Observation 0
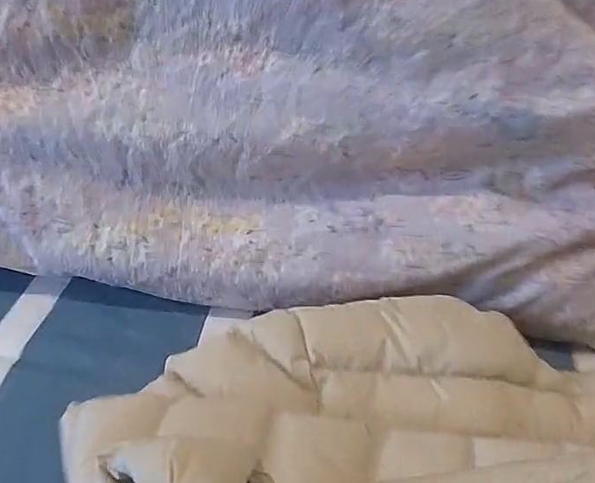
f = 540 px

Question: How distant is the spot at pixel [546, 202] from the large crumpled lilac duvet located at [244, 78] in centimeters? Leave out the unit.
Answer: 20.8

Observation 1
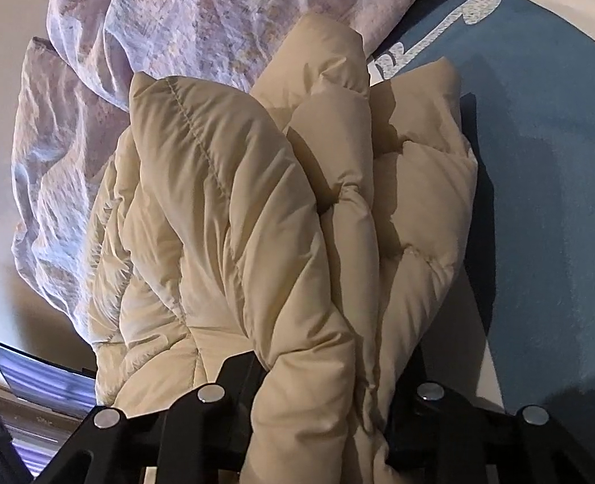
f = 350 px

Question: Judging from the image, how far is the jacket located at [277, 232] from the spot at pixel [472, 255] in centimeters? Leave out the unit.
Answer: 8.3

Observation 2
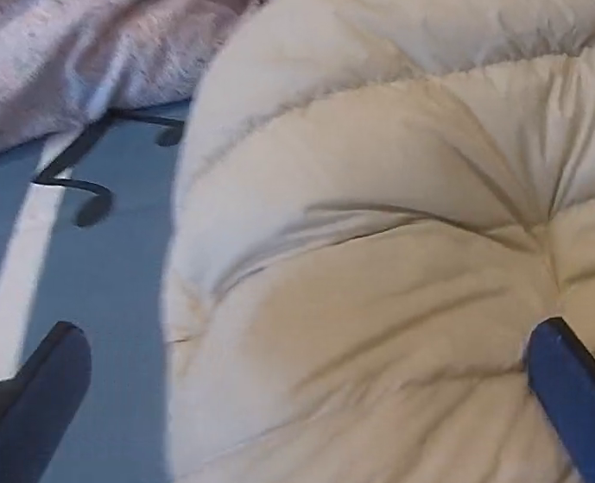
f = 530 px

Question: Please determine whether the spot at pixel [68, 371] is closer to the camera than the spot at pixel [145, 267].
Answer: yes

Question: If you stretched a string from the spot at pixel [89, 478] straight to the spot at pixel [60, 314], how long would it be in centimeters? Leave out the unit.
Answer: 8.8

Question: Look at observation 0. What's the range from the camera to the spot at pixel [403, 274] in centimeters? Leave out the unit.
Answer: 32.3

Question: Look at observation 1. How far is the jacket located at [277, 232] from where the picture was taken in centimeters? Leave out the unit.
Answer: 8.2

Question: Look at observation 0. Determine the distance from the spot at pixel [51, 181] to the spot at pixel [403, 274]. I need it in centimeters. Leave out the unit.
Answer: 22.9

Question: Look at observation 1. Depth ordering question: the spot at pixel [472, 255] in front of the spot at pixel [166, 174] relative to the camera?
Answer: no

